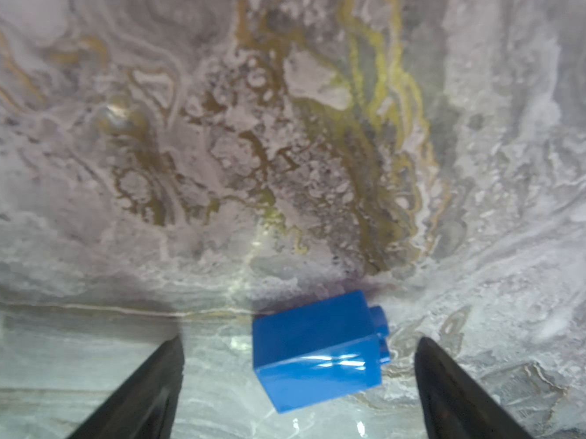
Before approaching the blue lego, how far must I move horizontally and vertically to be lined up? [cm] Reply in plain English.
Answer:
Aiming the tool tip at the blue lego without moving forward requires 0.7 cm to the right and 0.7 cm up.
How far away from the viewer does the blue lego sit? [cm] Reply in plain English.
Answer:
The camera sees the blue lego at a depth of 8.8 cm.
